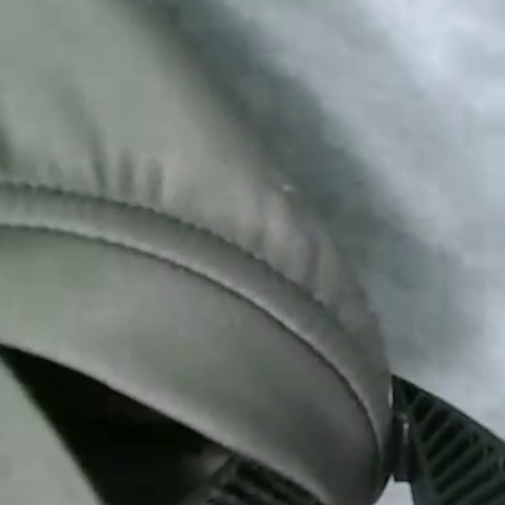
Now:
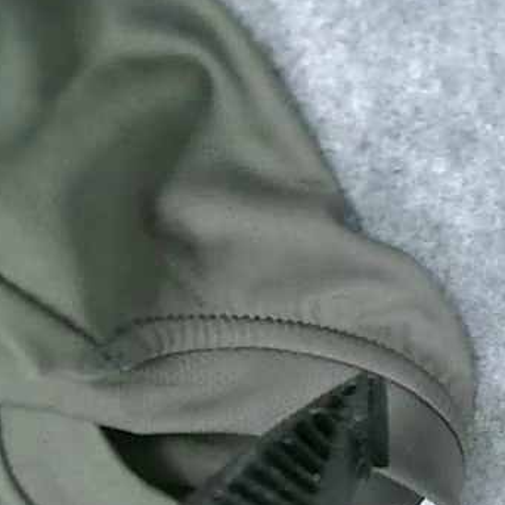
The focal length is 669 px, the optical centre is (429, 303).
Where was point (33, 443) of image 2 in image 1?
out of view
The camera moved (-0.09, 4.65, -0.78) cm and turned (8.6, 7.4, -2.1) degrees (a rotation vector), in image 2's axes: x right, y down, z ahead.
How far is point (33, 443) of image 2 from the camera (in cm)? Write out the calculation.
In image 1: out of view, so can't triangulate
Depth by eye ≈ 13.5 cm
